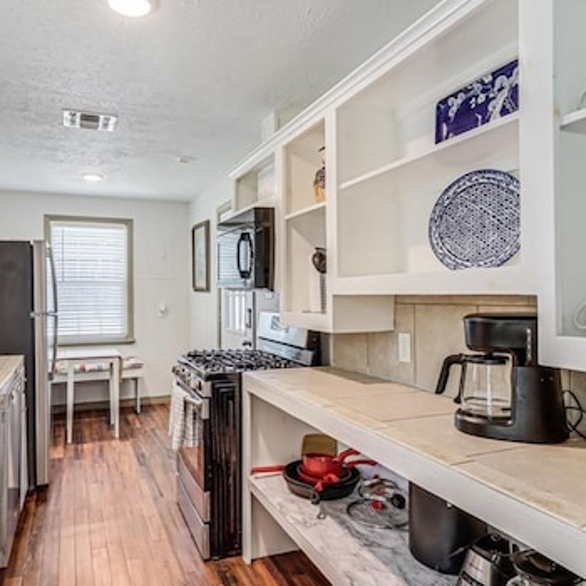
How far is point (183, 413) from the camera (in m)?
2.752
